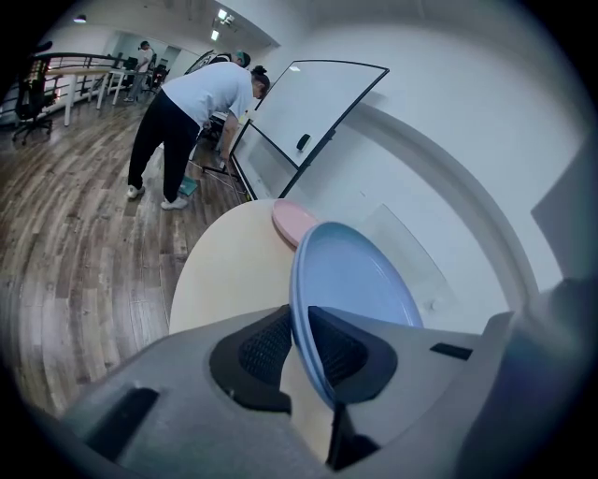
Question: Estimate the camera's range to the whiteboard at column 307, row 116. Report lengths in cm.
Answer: 80.2 cm

